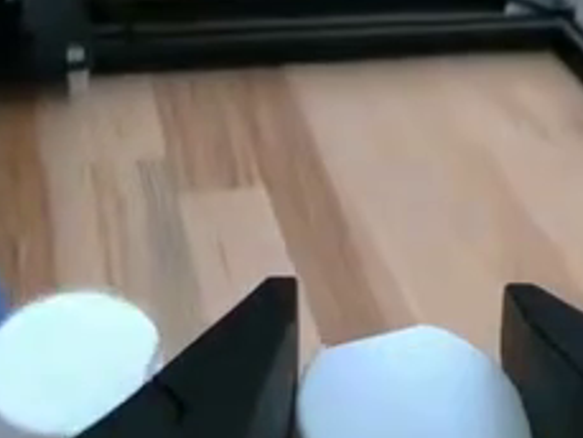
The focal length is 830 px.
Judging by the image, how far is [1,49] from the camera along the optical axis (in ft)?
1.420

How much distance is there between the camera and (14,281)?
0.354 meters

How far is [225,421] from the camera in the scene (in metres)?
0.069

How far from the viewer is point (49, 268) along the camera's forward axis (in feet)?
1.184

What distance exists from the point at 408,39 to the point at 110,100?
190 mm

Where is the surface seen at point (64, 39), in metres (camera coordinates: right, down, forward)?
(-0.121, -0.096, 0.444)

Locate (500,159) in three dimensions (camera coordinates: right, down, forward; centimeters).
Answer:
(11.6, -3.3, 45.4)

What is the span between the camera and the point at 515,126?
479 mm

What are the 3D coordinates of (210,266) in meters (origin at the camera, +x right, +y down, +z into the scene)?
(-0.036, 0.020, 0.372)

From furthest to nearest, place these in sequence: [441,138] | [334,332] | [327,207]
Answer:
[441,138] → [327,207] → [334,332]

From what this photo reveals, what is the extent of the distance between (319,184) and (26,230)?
0.464 ft

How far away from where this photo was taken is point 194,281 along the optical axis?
14.36 inches

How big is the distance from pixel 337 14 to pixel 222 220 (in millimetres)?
214

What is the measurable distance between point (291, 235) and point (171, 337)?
0.081 meters

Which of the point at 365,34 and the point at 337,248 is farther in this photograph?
the point at 365,34

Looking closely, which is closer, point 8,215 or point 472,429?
point 472,429

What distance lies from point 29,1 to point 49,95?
6.1 centimetres

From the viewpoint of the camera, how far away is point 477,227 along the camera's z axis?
1.341 feet

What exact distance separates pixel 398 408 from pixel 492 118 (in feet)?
1.349

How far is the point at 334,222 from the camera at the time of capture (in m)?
0.401

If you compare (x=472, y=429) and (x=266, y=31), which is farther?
(x=266, y=31)

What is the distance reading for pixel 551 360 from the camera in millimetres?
86

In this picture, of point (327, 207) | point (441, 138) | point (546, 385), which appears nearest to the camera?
point (546, 385)
